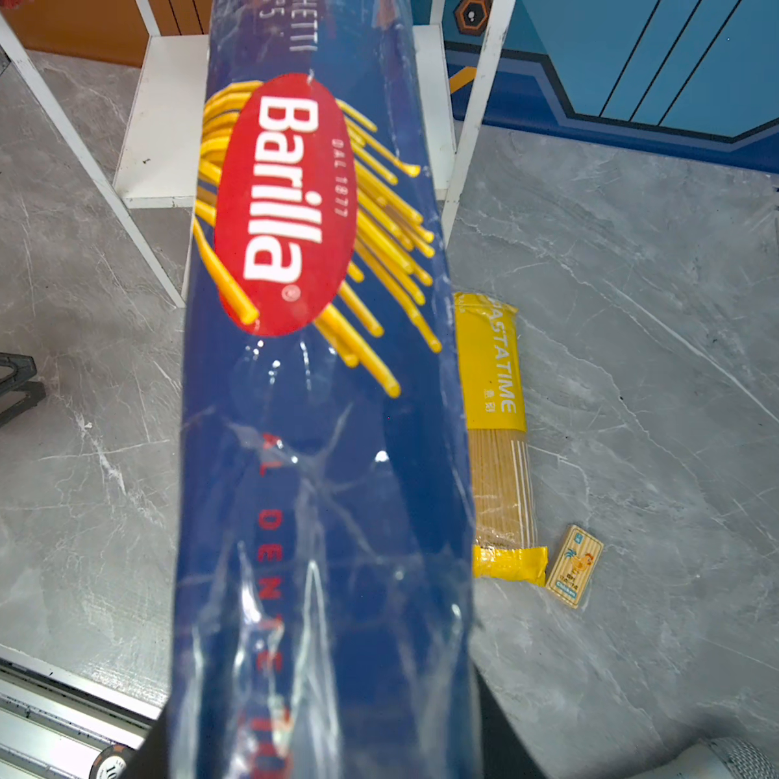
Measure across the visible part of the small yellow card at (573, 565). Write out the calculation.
Physical size ≈ 5.9 cm
Edges: (560, 597), (588, 533)
Apparent size = √((588 - 560)² + (597 - 533)²) = 70 px
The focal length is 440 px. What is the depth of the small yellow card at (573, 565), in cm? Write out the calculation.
Depth = focal length × physical size / apparent size = 440 × 5.9 / 70 = 37.1 cm
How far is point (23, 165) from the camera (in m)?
0.615
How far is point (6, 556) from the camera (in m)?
0.427
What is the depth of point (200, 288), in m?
0.083
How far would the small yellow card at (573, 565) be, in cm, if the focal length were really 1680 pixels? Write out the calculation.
Depth = focal length × physical size / apparent size = 1680 × 5.9 / 70 = 141.6 cm
